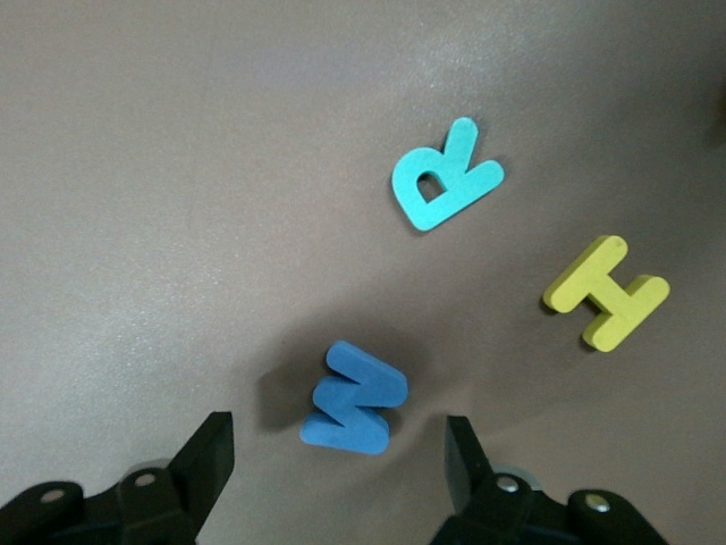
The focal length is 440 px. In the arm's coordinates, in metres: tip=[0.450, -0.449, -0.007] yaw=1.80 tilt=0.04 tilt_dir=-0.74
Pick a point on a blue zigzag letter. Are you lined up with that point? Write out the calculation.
Blue zigzag letter: at (369, 385)
Where the gripper would land: (338, 443)
Offset right in the image ≈ 0.013 m
Offset up in the image ≈ 0.025 m
Image right, in the arm's axes = (cos(yaw), sin(yaw)) = (cos(1.80), sin(1.80)) = (-0.227, 0.974)
Image up, in the arm's axes = (-sin(yaw), cos(yaw)) = (-0.974, -0.227)
Move = offset right × image right + offset up × image up = 0.013 × (-0.227, 0.974) + 0.025 × (-0.974, -0.227) = (-0.027, 0.007) m
Target = tip + move = (0.450, -0.449) + (-0.027, 0.007) = (0.423, -0.442) m
Distance to move = √((-0.027)² + 0.007²) = 0.028 m
Lined up (within 0.02 m)? 0.028 ≥ 0.02, so no
